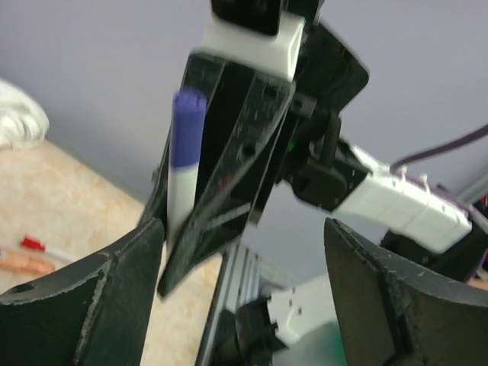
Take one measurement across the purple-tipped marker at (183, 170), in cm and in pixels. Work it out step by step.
Physical span ≈ 1.2 cm
Edges: (169, 169), (198, 172)
Span in pixels = √((198 - 169)² + (172 - 169)²) = 29 px
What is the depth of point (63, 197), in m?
0.607
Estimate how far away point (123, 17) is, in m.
0.630
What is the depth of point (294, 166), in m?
0.282
